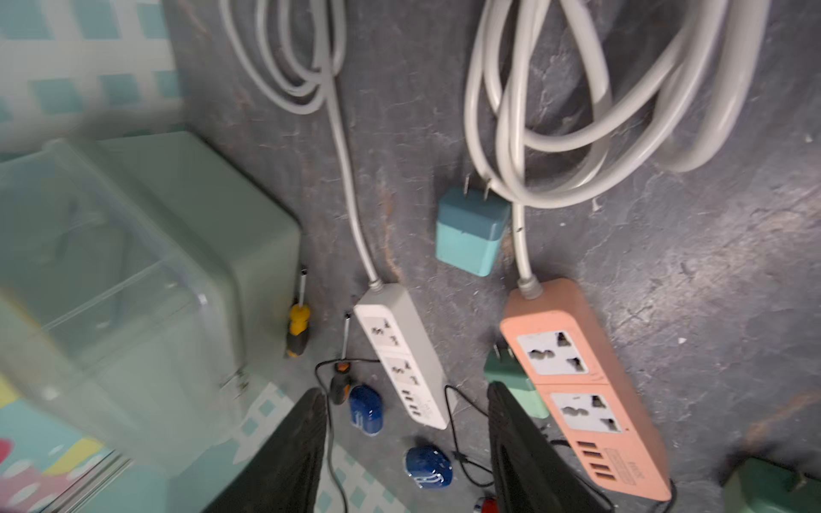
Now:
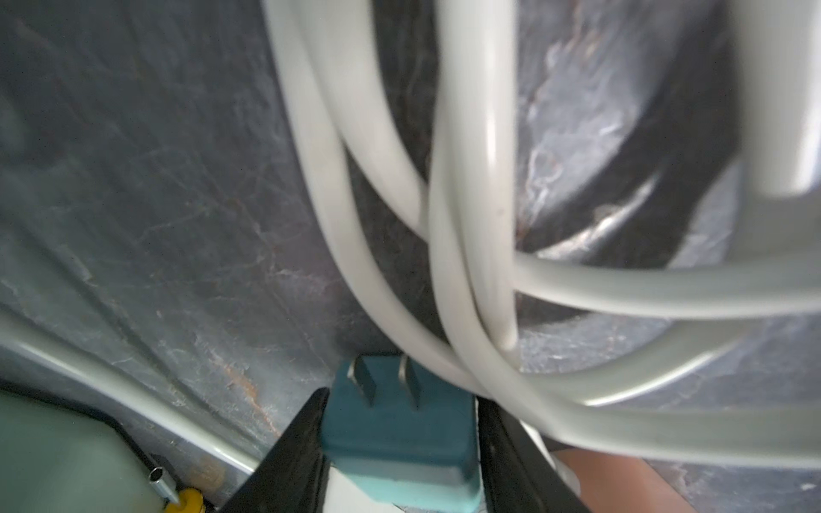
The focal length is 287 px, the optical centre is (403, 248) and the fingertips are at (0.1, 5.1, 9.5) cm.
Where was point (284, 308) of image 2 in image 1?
[428, 154]
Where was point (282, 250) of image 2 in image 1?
[440, 122]
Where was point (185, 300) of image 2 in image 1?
[386, 143]
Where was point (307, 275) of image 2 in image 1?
[445, 136]
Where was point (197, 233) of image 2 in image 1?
[410, 109]
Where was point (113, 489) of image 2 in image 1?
[281, 268]
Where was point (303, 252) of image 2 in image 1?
[449, 124]
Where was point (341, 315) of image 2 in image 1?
[452, 161]
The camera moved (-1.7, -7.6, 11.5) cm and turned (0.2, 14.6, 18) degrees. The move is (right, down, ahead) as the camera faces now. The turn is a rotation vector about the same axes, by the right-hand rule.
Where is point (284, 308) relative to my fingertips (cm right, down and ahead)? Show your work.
Same point in image 1: (428, 154)
Lens distortion: small, but non-square pixels can throw off triangulation
Depth ≈ 9.2 cm
Right of the camera = (x − centre x) × depth ÷ focal length = (284 − 403) × 9.2 ÷ 287 = -3.8 cm
Down from the camera = (y − centre y) × depth ÷ focal length = (308 − 248) × 9.2 ÷ 287 = 1.9 cm
Offset = (right, down, depth) − fingertips = (-3.8, 1.9, 9.2) − (0.1, 5.1, 9.5) = (-3.9, -3.2, -0.3) cm
Is that point where the fingertips would close? no
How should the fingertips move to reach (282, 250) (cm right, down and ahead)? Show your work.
Same point in image 1: (440, 122)
Lens distortion: small, but non-square pixels can throw off triangulation
Depth ≈ 7.8 cm
Right of the camera = (x − centre x) × depth ÷ focal length = (282 − 403) × 7.8 ÷ 287 = -3.3 cm
Down from the camera = (y − centre y) × depth ÷ focal length = (250 − 248) × 7.8 ÷ 287 = 0.1 cm
Offset = (right, down, depth) − fingertips = (-3.3, 0.1, 7.8) − (0.1, 5.1, 9.5) = (-3.4, -5.0, -1.7) cm
Is that point where the fingertips would close? no
